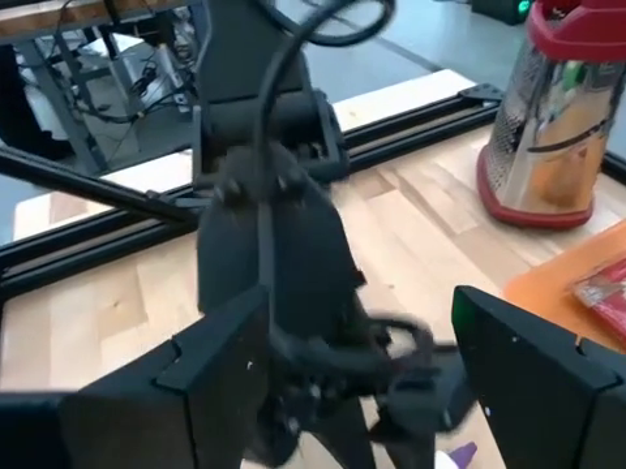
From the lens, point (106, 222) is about 20.6 in away.
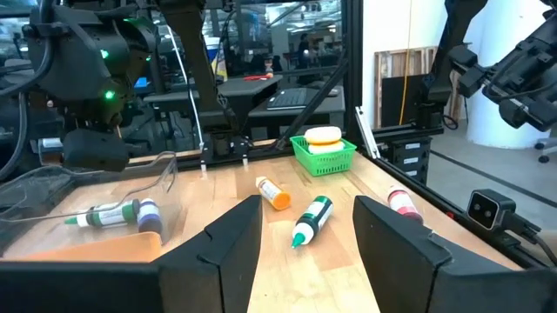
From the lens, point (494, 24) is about 102.0 in away.
